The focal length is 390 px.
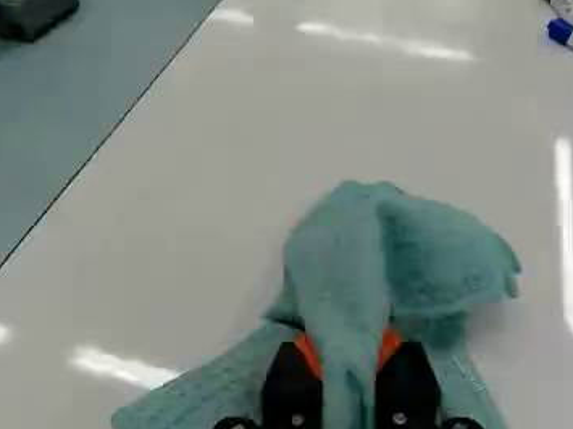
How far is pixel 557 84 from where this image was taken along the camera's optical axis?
34.6cm

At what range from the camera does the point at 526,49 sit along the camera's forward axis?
384 millimetres

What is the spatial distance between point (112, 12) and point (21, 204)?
1242mm

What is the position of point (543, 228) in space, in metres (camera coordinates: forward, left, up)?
(0.241, -0.175, -0.008)

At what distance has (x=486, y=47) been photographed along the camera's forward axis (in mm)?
388

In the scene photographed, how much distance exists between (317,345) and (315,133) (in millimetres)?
211

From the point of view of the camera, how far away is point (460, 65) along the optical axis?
1.212ft

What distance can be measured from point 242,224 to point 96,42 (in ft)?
6.682

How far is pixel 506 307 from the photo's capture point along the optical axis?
0.677ft

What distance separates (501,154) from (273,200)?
0.182 m

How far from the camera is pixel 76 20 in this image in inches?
83.47

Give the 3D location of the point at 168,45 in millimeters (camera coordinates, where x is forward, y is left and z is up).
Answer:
(1928, 507, 738)

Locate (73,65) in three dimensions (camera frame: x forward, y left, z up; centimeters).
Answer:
(185.8, 87.5, 61.1)

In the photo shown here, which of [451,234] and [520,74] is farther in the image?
[520,74]

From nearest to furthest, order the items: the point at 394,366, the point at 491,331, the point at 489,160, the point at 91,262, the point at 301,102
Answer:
the point at 394,366
the point at 491,331
the point at 91,262
the point at 489,160
the point at 301,102

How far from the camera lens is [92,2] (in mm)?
2236

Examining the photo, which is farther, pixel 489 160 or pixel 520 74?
pixel 520 74

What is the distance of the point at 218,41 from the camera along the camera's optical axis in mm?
408

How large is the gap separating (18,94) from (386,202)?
6.413ft

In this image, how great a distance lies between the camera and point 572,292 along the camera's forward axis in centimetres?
20.9

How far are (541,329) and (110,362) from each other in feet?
0.778

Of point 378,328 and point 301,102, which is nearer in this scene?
point 378,328

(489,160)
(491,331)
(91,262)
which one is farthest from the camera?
(489,160)
